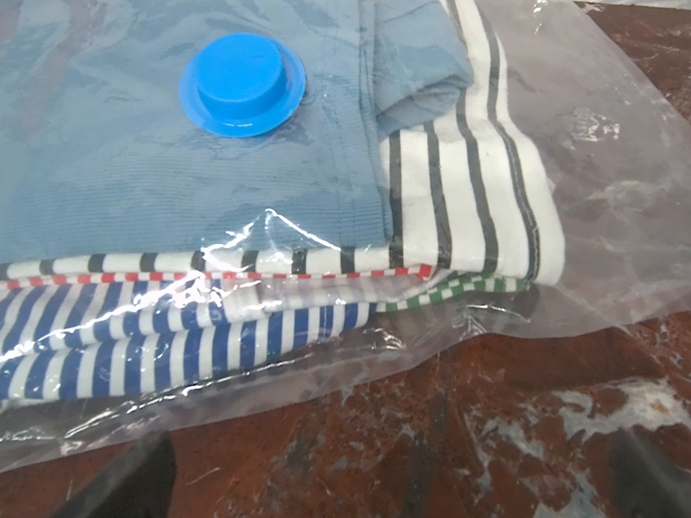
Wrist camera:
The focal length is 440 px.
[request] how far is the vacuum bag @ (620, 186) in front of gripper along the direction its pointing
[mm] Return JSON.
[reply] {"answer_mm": 166}
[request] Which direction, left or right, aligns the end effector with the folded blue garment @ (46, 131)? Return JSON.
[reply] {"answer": "left"}
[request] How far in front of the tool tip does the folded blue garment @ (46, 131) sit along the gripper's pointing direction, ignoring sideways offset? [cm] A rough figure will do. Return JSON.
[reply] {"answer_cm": 12}
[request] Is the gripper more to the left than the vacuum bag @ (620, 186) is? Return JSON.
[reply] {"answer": true}
